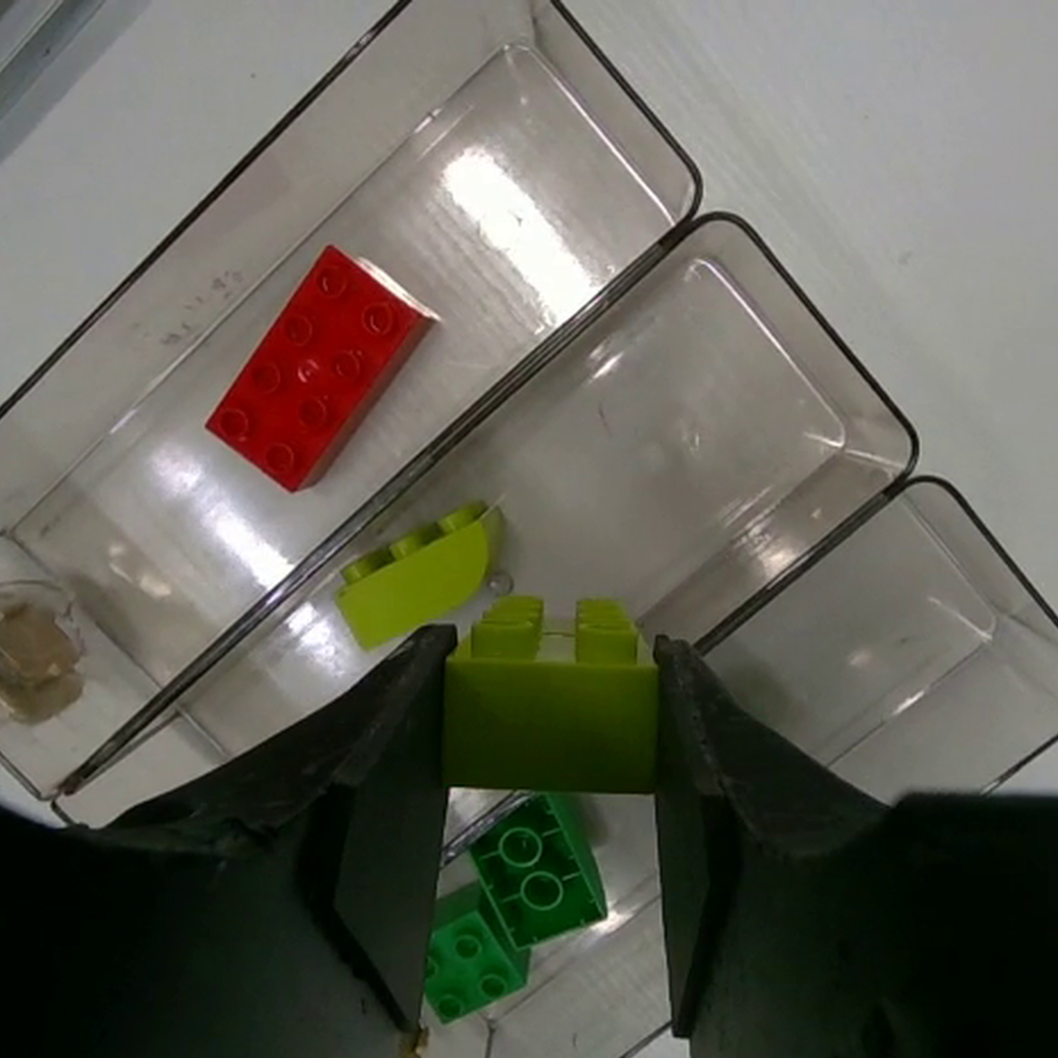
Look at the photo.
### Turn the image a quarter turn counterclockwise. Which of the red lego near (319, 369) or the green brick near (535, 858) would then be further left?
The red lego

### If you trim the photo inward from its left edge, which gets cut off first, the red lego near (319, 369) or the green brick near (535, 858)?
The red lego

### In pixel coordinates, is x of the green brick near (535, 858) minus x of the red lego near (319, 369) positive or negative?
Positive

